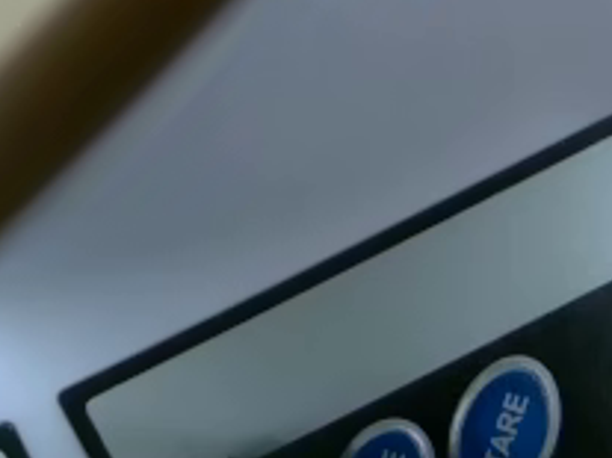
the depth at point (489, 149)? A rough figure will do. 10 cm.
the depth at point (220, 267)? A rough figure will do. 10 cm.
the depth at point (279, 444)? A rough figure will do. 10 cm.
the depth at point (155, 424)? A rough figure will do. 10 cm.
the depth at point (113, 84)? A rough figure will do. 9 cm.
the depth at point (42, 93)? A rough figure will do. 9 cm.
